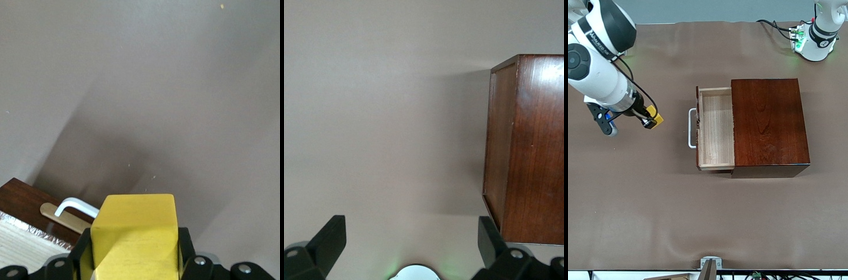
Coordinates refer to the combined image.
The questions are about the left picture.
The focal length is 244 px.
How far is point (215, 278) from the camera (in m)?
0.108
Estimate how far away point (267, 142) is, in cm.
45.7
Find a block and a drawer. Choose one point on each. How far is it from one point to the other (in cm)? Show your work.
Block: at (133, 241), depth: about 13.8 cm
Drawer: at (6, 247), depth: about 36.9 cm
Gap in the image plane: about 23.4 cm
Depth gap = 36.9 - 13.8 = 23.1 cm
Total distance = sqrt(gap in the image plane^2 + depth gap^2) = sqrt(23.4^2 + 23.1^2) = 32.9 cm
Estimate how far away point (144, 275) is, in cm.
14.1
